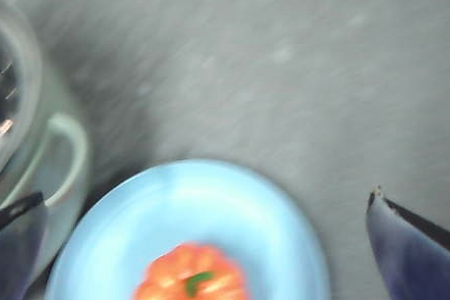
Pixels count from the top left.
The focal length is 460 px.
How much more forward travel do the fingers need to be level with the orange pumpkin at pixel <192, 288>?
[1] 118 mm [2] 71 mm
[1]
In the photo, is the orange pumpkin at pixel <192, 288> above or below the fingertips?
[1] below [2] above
[1]
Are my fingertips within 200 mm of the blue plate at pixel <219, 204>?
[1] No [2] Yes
[1]
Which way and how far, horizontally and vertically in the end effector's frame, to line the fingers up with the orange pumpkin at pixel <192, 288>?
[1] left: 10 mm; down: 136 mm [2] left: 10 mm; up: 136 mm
[1]
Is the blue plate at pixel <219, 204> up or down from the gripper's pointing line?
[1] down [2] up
[1]
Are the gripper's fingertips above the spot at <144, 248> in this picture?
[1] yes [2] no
[1]
